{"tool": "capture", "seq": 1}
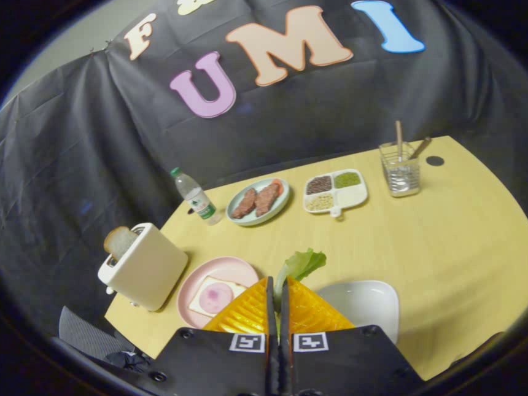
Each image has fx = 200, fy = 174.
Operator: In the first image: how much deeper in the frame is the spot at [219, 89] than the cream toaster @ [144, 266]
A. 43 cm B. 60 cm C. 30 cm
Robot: C
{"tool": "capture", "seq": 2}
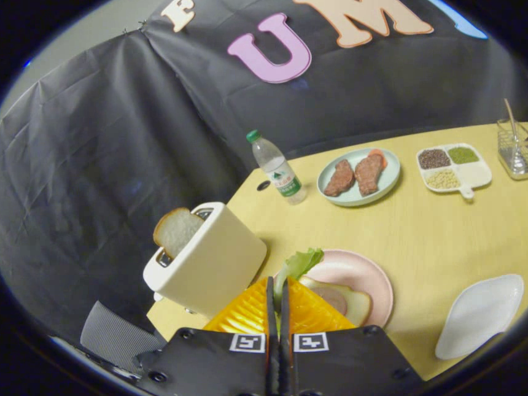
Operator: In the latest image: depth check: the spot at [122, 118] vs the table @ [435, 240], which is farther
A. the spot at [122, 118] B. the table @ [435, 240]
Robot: A
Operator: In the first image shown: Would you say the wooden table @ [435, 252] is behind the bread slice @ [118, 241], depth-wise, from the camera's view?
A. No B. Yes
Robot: A
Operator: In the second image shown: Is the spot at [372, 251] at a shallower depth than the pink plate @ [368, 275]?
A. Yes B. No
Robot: B
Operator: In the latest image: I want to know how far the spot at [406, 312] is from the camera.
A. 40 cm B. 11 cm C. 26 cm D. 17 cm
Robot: D
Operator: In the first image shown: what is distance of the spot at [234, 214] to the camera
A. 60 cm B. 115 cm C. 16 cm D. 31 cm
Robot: A
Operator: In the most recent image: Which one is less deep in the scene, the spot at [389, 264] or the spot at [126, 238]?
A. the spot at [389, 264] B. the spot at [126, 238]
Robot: A
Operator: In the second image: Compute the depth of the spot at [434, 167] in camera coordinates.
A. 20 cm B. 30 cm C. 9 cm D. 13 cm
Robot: B
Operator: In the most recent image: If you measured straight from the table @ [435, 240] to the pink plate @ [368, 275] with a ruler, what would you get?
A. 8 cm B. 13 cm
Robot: B
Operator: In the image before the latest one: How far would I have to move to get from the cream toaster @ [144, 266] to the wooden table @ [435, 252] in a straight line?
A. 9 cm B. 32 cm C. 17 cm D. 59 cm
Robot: D
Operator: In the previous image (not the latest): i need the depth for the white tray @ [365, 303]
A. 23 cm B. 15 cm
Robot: A
